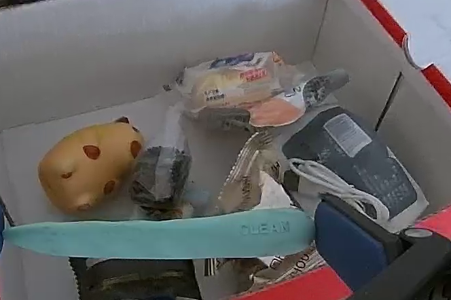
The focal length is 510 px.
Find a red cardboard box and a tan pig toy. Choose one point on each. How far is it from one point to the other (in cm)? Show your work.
Red cardboard box: pixel (368, 3), depth ≈ 33.4 cm
Tan pig toy: pixel (90, 166), depth ≈ 30.6 cm
Gap in the image plane ≈ 21.7 cm
Depth gap = 33.4 - 30.6 = 2.8 cm
Distance = sqrt(gap in the image plane^2 + depth gap^2) = sqrt(21.7^2 + 2.8^2) = 21.9 cm
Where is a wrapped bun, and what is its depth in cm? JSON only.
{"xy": [236, 81], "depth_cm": 33.7}
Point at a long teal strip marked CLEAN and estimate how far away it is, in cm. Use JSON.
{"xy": [165, 235], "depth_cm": 14.0}
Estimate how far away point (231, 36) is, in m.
0.385
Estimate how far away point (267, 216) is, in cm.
13.8
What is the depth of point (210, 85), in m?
0.335
